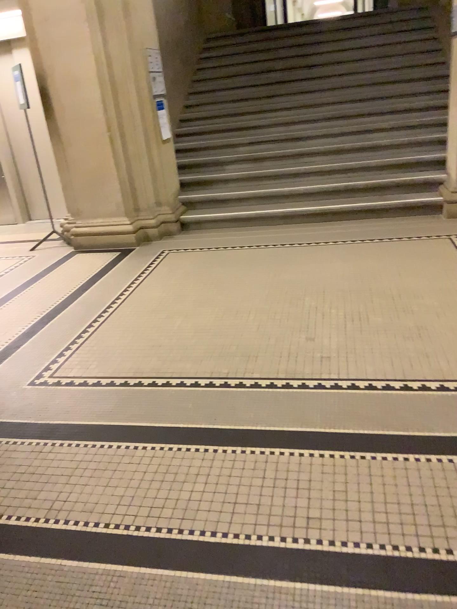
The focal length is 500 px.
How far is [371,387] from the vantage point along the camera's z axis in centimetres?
242

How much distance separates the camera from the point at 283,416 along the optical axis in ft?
7.50

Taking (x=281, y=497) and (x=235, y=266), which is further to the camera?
(x=235, y=266)

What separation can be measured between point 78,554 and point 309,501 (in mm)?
814

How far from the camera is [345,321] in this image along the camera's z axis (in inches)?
121

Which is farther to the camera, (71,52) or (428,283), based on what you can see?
(71,52)

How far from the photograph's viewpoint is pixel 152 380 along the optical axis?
8.84ft

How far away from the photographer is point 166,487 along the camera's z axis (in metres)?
1.95

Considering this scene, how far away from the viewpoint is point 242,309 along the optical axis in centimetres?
343

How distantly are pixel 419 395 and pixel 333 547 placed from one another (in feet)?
3.13

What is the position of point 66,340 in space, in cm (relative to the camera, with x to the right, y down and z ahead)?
(-104, 27, 328)

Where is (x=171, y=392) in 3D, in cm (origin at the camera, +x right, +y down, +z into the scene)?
(-29, 48, 257)

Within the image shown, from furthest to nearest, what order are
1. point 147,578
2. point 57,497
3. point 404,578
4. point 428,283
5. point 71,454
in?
point 428,283, point 71,454, point 57,497, point 147,578, point 404,578

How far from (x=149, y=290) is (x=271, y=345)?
4.58 feet

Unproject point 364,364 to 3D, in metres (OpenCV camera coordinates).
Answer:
(0.71, 0.34, 2.61)

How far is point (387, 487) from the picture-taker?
1822 mm

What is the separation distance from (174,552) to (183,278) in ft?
8.74

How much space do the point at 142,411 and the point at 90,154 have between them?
3349 millimetres

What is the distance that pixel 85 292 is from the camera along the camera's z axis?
160 inches

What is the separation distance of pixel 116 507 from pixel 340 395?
1.12m

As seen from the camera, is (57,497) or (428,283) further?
(428,283)

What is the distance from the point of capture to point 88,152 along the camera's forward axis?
4.99 metres

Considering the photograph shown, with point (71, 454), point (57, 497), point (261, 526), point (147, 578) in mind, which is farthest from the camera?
point (71, 454)
